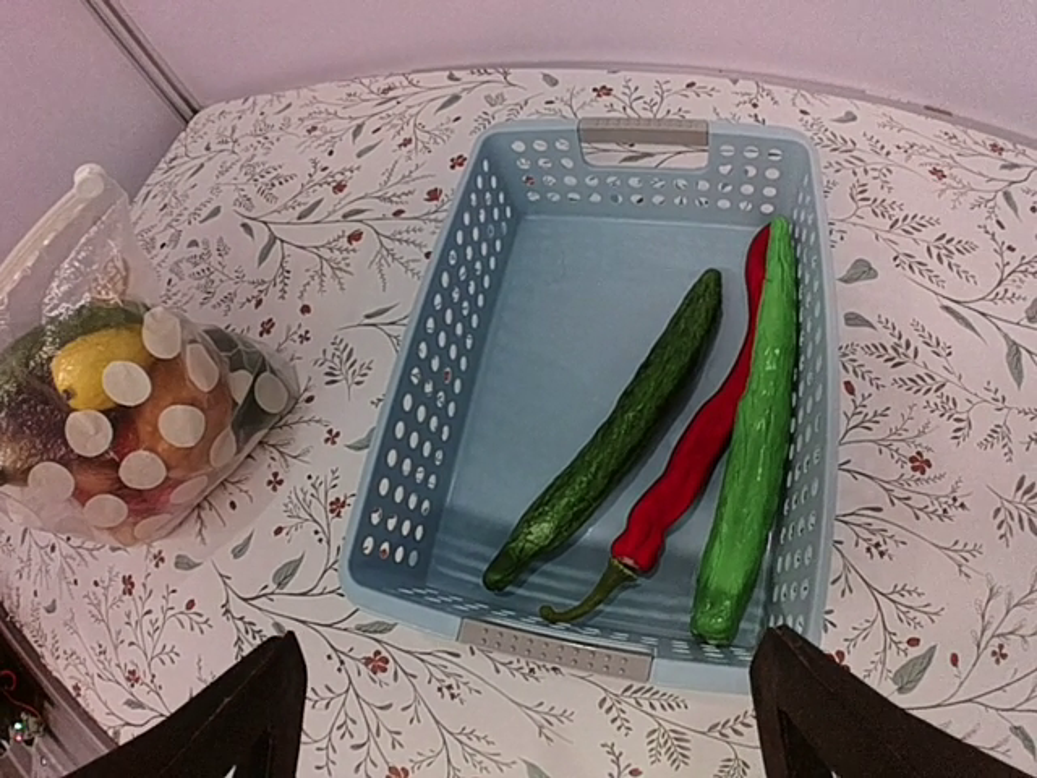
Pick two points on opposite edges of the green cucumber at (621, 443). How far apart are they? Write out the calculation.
Real span ≈ 2.6 cm
Edge pixels: (599, 427), (638, 456)
Apparent span = √((638 - 599)² + (456 - 427)²) = 49 px
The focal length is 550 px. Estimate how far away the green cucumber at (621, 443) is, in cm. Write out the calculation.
Depth = focal length · real span / apparent span = 550 · 2.6 / 49 = 29.2 cm
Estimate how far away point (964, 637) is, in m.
0.217
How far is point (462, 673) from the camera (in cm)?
28.1
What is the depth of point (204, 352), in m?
0.294
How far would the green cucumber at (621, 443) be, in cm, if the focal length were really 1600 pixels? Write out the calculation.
Depth = focal length · real span / apparent span = 1600 · 2.6 / 49 = 84.9 cm
